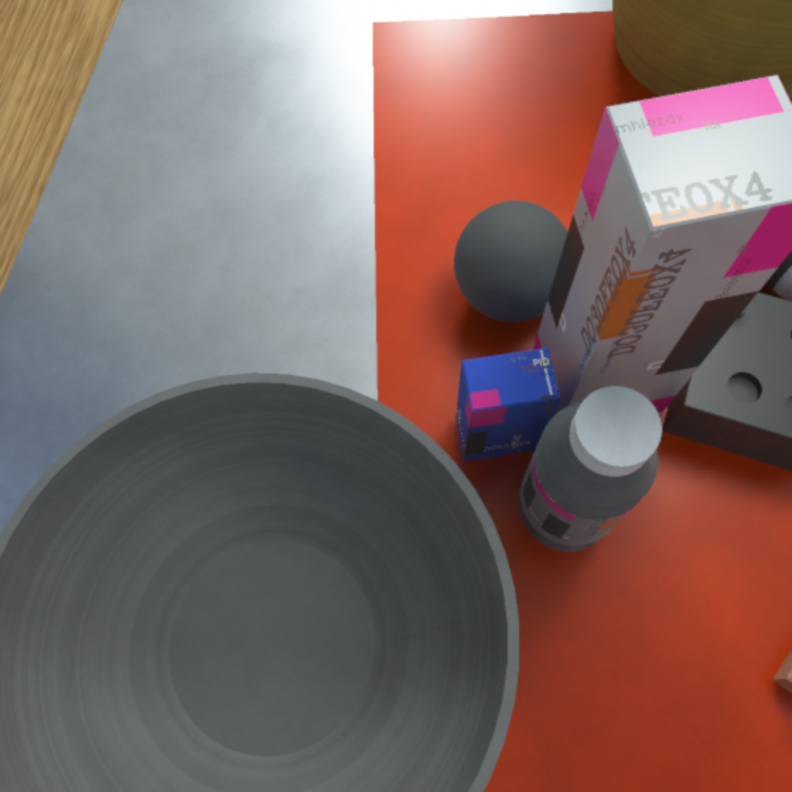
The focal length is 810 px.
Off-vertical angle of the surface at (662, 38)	12 deg
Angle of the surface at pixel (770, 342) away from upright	90 deg
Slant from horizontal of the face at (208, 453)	50 deg
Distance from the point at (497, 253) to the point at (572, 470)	4.9 in
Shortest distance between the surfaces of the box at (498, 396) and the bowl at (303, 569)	0.8 in
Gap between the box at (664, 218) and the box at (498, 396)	0.4 in
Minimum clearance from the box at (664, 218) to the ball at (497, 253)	0.3 in
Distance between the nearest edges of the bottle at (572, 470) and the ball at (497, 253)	2.6 in
